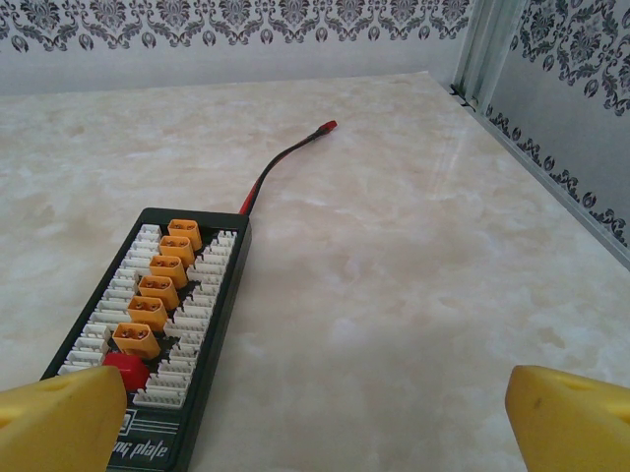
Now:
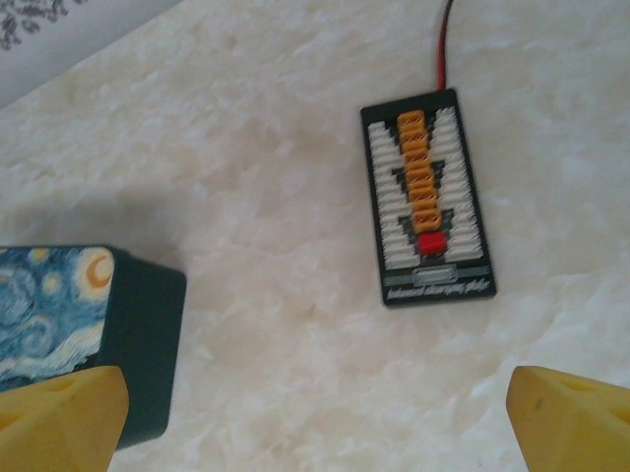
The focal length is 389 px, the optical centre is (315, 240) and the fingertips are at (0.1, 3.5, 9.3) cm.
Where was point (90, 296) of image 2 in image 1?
out of view
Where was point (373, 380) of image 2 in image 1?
out of view
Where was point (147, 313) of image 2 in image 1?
out of view
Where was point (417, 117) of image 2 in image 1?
[191, 226]
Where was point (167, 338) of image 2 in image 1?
out of view
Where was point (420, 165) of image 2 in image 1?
[164, 273]
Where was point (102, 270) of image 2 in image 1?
out of view
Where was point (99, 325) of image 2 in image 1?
out of view
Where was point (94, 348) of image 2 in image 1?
out of view
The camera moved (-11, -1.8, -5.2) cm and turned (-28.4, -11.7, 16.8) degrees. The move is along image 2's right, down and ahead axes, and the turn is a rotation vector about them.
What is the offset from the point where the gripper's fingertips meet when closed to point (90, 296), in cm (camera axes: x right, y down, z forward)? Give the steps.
Same point in image 1: out of view, so can't triangulate
Depth ≈ 23.4 cm
Right of the camera ≈ -13.7 cm
Down from the camera ≈ 3.4 cm
Offset = (right, down, depth) - fingertips = (-13.7, 3.4, 23.4) - (0.1, 3.5, 9.3) = (-13.8, -0.1, 14.1) cm
Between the fingers? no
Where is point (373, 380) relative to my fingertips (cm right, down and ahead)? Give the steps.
Same point in image 1: out of view, so can't triangulate
Depth ≈ 24.6 cm
Right of the camera = (x - centre x) * depth / focal length = (373 - 315) * 24.6 / 389 = 3.7 cm
Down from the camera = (y - centre y) * depth / focal length = (380 - 240) * 24.6 / 389 = 8.9 cm
Offset = (right, down, depth) - fingertips = (3.7, 8.9, 24.6) - (0.1, 3.5, 9.3) = (3.6, 5.4, 15.3) cm
Between the fingers? no
